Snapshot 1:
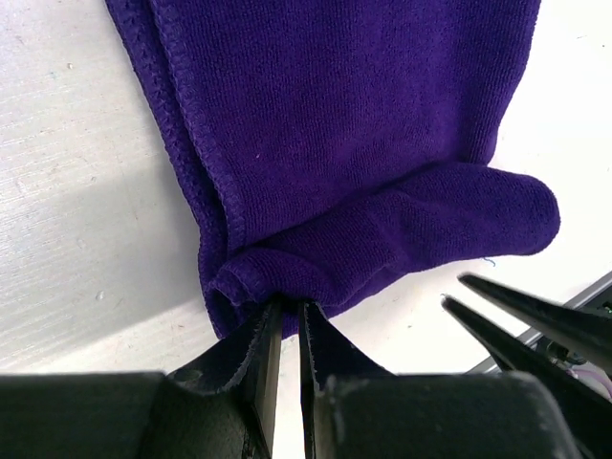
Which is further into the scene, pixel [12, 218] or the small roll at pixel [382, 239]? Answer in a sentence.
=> The more distant is the small roll at pixel [382, 239].
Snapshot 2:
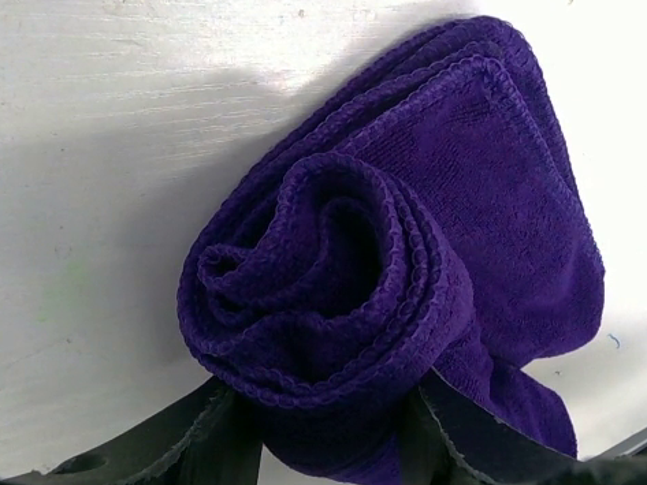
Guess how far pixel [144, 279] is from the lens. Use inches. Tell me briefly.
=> 5.3 inches.
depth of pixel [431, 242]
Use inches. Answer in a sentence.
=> It's roughly 4.4 inches from the lens.
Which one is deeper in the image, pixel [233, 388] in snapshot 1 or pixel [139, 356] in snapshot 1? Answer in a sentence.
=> Pixel [139, 356] in snapshot 1 is more distant.
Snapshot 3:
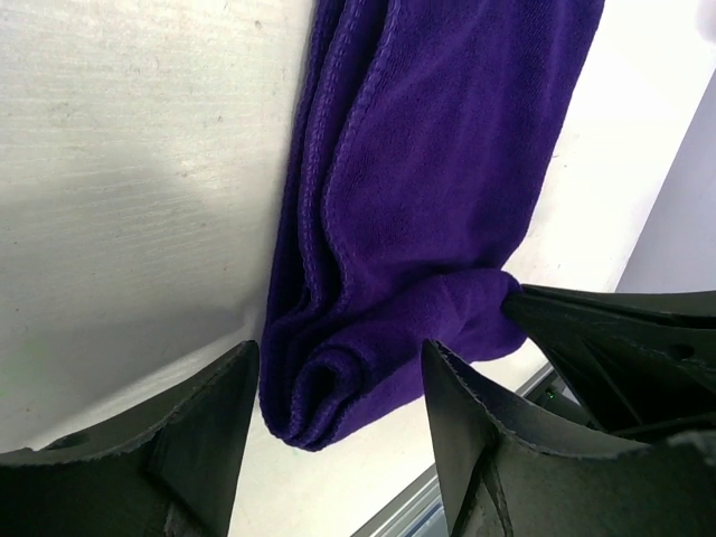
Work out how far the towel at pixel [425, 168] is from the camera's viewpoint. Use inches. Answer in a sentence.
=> The camera is 6.9 inches from the towel at pixel [425, 168].
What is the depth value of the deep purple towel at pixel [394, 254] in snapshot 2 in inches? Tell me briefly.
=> Roughly 4.2 inches from the viewpoint.
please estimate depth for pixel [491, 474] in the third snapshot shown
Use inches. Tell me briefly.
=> Looks like 2.9 inches.
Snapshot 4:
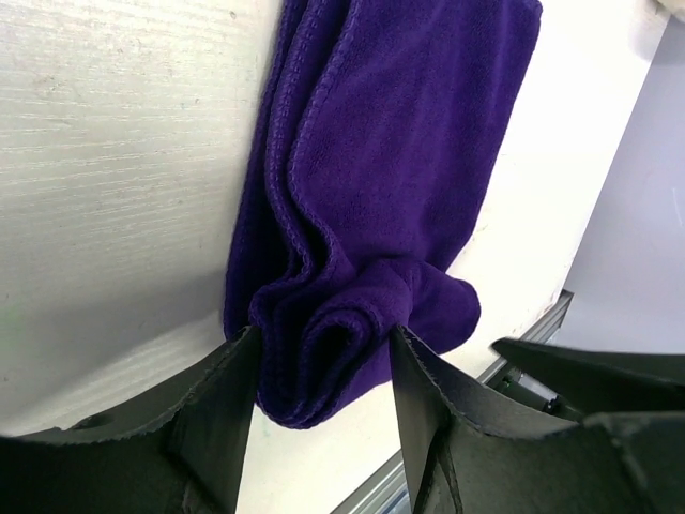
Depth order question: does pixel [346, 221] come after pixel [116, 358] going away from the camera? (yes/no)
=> yes
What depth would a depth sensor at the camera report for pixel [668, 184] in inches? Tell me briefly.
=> Close to 23.8 inches.
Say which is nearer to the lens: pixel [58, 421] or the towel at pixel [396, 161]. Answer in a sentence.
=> It's pixel [58, 421].
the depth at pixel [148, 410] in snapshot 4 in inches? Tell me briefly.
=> Somewhere near 3.0 inches.
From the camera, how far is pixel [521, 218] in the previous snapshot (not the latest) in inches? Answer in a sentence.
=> It's 9.0 inches away.
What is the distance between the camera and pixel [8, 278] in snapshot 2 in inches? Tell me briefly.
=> 4.7 inches or so.
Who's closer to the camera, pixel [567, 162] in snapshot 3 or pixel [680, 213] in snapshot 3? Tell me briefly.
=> Pixel [567, 162] in snapshot 3, I think.
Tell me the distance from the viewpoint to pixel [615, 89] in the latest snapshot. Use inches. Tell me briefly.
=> Estimated at 18.1 inches.
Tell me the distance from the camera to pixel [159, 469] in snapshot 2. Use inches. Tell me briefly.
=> Estimated at 2.7 inches.
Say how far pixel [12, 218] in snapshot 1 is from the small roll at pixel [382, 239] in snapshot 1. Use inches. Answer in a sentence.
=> It comes to 4.9 inches.
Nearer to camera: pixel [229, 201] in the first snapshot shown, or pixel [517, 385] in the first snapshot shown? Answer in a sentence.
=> Pixel [517, 385] in the first snapshot shown is closer.
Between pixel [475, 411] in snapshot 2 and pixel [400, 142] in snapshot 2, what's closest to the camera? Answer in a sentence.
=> Pixel [475, 411] in snapshot 2 is closest.
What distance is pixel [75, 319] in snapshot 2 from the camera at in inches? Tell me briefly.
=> Looks like 5.2 inches.
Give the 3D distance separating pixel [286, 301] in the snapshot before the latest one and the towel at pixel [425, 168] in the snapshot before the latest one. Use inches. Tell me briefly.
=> Straight line: 3.0 inches.
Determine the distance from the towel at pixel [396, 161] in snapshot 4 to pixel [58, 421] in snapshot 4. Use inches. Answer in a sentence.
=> My estimate is 6.2 inches.
